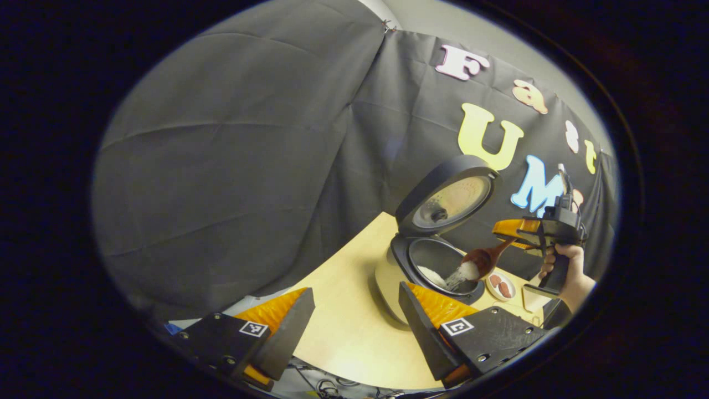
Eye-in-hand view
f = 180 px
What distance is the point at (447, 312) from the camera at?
Approx. 8.0 cm.
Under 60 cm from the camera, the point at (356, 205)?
No.
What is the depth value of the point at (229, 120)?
Approx. 39.4 cm.
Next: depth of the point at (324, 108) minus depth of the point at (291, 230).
Approx. -15.3 cm.
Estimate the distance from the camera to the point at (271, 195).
Approx. 66.5 cm.
